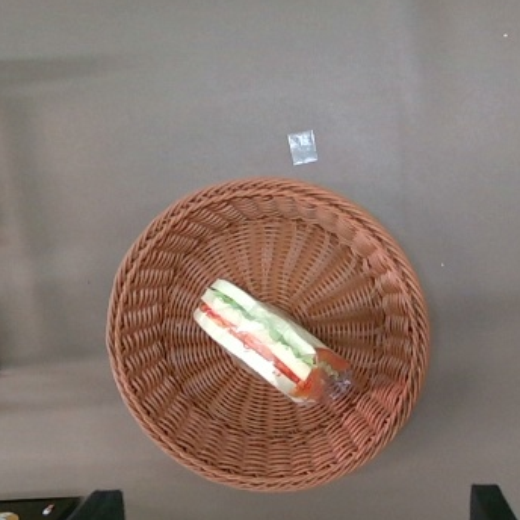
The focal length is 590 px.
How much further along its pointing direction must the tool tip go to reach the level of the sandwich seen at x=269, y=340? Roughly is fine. Looks like 13 inches.
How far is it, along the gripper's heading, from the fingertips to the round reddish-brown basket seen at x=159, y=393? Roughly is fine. Roughly 15 inches ahead of the tips.
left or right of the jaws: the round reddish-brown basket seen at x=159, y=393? Left, no doubt.
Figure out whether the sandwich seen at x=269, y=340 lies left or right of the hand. Left, judging by the image.
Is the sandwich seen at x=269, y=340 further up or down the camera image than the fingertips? In the camera image, the sandwich seen at x=269, y=340 appears further up.
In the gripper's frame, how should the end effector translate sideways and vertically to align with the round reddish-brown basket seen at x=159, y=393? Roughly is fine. Move the gripper 6 inches left and 5 inches down.
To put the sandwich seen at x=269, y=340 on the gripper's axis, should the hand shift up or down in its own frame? In the gripper frame, the vertical direction toward the sandwich seen at x=269, y=340 is down.
